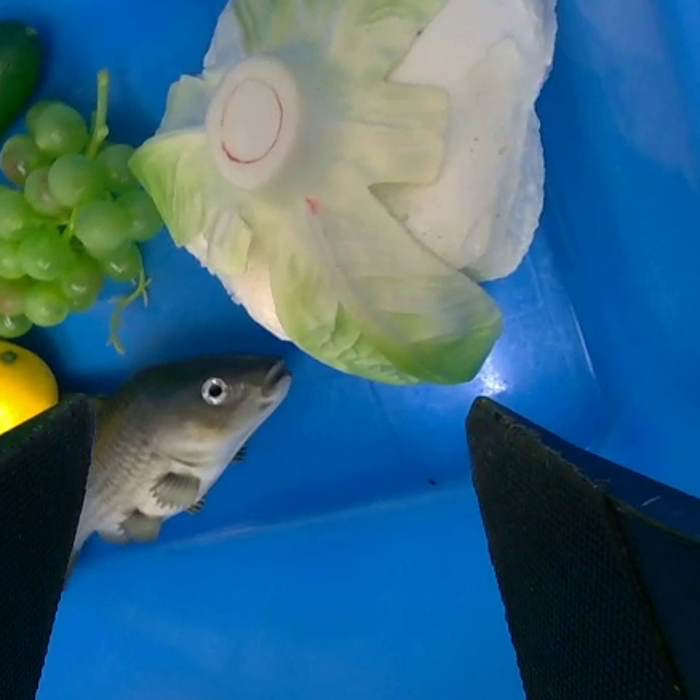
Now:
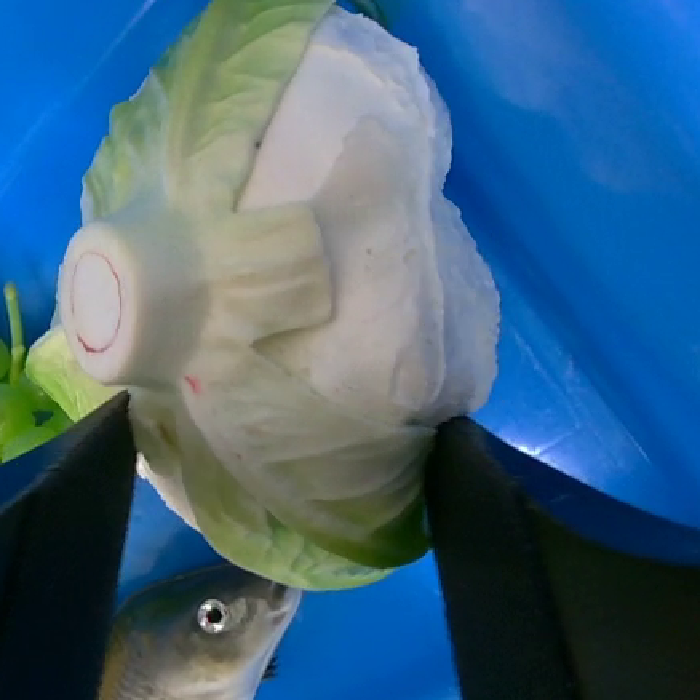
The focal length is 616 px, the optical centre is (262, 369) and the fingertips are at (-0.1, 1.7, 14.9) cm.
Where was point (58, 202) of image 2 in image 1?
[155, 8]
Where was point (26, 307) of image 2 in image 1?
[110, 95]
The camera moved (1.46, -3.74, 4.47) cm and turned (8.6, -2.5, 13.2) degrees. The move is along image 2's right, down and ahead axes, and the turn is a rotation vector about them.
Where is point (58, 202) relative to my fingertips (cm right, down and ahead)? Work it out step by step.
In image 1: (155, 8)
Lens distortion: small
Without the rotation = (155, 8) rotated by (-8.6, 2.5, -13.2) degrees = (125, 152)
Shift in x = 125 - 58 = 67 px
Pixels from centre = 125 - 262 = -137 px
Depth = (focal length * move right - pixels from centre * move ahead) / shift = (616 * 1.46 - (-137) * 4.47) / 67 = (899.36 - (-612.39)) / 67 = 1511.75 / 67 = 22.6 cm
Right of the camera = (x - centre x) * depth / focal length = (58 - 262) * 22.6 / 616 = -7.5 cm
Down from the camera = (y - centre y) * depth / focal length = (202 - 369) * 22.6 / 616 = -6.1 cm
From the fingertips = (right, down, depth) - fingertips = (-7.5, -6.1, 22.6) - (-0.1, 1.7, 14.9) = (-7.4, -7.8, 7.7) cm
Would closing now pinch that exact spot? no
